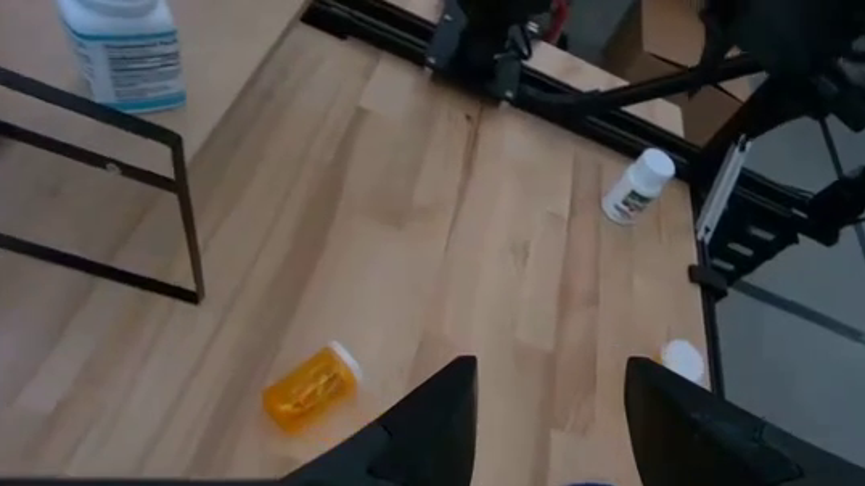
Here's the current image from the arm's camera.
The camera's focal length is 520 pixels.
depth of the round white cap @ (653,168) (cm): 61
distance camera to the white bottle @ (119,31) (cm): 27
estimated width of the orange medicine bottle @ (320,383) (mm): 39
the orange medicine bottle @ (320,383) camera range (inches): 16
